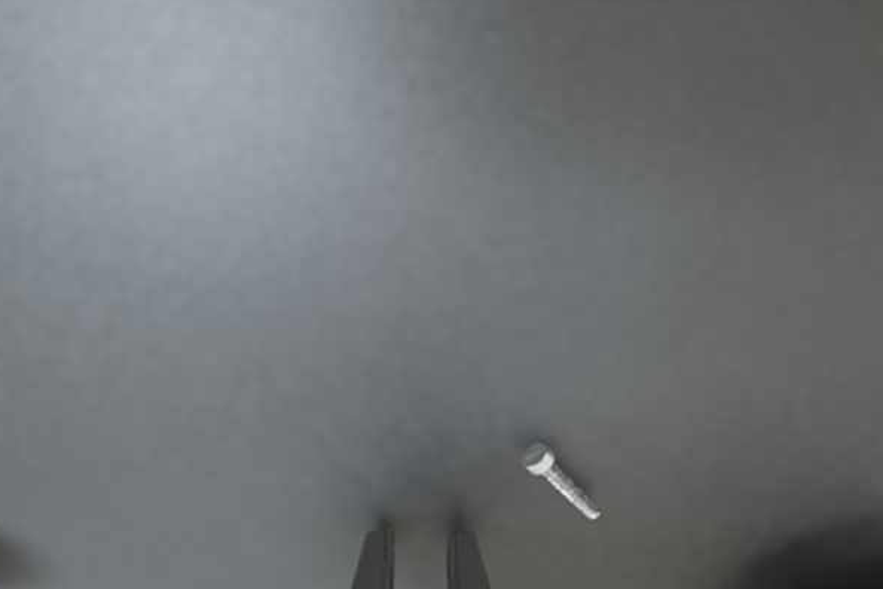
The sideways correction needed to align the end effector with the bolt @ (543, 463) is 2 centimeters to the right.
